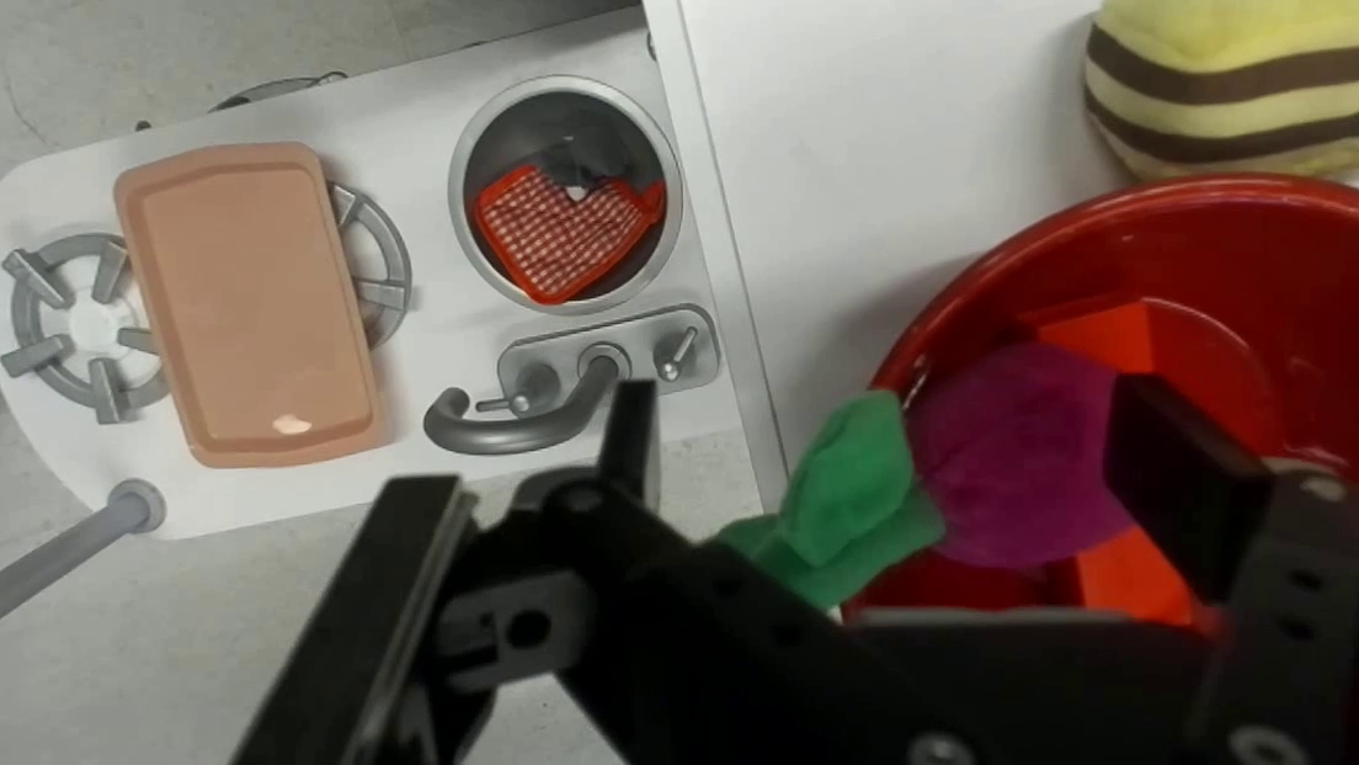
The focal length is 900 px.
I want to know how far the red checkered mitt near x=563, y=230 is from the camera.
Around 63.4 centimeters.

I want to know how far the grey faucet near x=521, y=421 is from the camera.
Around 50.2 centimeters.

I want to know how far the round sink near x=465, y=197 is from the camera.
Around 62.4 centimeters.

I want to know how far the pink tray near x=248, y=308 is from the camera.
Around 62.8 centimeters.

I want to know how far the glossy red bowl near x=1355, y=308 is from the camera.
Around 19.7 centimeters.

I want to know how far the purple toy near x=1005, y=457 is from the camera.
Around 18.2 centimeters.

